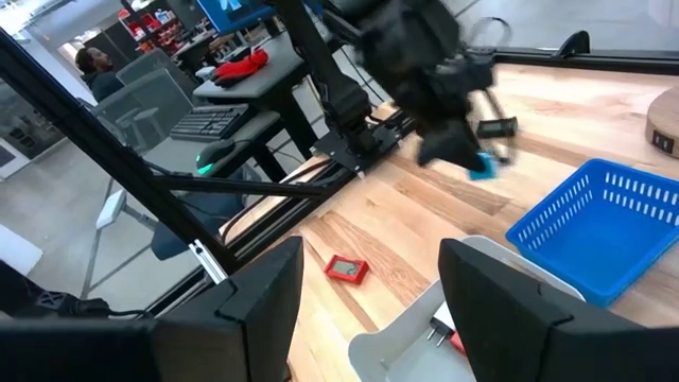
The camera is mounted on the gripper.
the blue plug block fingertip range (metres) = 0.387
